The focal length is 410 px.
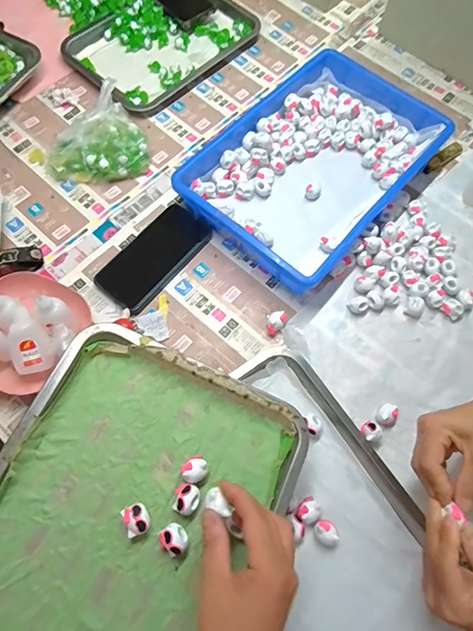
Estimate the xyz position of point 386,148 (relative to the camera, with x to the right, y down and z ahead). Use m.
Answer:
(0.230, -0.255, 0.621)

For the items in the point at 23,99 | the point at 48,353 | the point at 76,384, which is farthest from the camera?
the point at 23,99

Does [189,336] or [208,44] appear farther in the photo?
[208,44]

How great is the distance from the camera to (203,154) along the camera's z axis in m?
0.56

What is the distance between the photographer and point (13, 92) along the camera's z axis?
0.64 m

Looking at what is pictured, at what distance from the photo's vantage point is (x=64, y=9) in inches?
28.52

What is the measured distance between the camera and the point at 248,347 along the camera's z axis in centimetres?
52.1

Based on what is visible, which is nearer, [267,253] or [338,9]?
[267,253]

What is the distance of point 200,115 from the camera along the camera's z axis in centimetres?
66.4

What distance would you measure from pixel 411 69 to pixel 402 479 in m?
0.68

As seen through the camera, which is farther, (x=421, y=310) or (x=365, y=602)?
(x=421, y=310)

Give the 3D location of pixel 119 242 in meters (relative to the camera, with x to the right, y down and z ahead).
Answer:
(-0.163, -0.101, 0.565)

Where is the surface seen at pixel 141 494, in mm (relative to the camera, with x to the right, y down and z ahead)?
(-91, 171, 388)

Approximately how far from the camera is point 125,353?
0.42m

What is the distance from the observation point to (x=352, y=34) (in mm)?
743

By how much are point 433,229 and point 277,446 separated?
38.5cm

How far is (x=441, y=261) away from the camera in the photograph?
0.56 meters

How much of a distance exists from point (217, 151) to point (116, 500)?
0.46 m

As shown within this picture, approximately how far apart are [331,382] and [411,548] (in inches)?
7.60

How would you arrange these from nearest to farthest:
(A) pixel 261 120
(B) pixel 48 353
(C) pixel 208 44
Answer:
(B) pixel 48 353 < (A) pixel 261 120 < (C) pixel 208 44

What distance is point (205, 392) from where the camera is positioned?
426 mm

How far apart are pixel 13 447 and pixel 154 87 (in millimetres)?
586

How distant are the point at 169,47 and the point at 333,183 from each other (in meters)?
0.39
